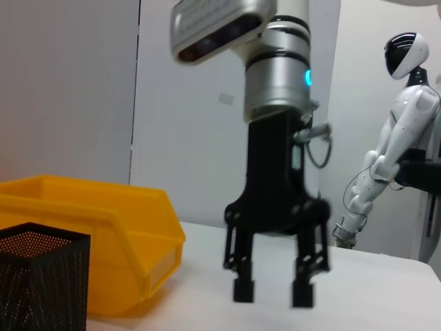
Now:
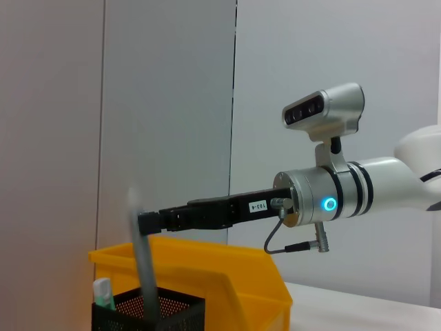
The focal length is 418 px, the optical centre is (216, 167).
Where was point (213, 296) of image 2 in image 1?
[102, 233]
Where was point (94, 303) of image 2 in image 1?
out of view
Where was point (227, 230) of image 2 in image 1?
[129, 171]
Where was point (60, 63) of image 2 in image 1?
out of view
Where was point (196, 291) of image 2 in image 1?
[83, 228]
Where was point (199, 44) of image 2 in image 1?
out of view
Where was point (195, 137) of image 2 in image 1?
[93, 72]
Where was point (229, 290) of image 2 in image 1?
[118, 227]
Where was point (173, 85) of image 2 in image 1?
[67, 11]
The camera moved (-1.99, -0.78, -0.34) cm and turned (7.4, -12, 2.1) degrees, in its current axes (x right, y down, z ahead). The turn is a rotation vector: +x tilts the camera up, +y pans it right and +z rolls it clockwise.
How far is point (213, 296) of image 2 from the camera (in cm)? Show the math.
In image 1: (102, 233)
Lens distortion: small
Corrected for the turn = (102, 233) rotated by (-7.4, 12, -2.1) degrees = (194, 289)
Shift in x = 194 - 213 = -19 px
Pixels from centre = 194 - 216 = -22 px
Depth = (focal length * move right - pixels from centre * move ahead) / shift = (418 * (-1.99) - (-22) * (-0.34)) / (-19) = (-831.82 - 7.48) / (-19) = -839.3 / (-19) = 44.2 cm
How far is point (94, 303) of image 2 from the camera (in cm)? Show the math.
In image 1: out of view, so can't triangulate
Depth by eye ~ 36.3 cm
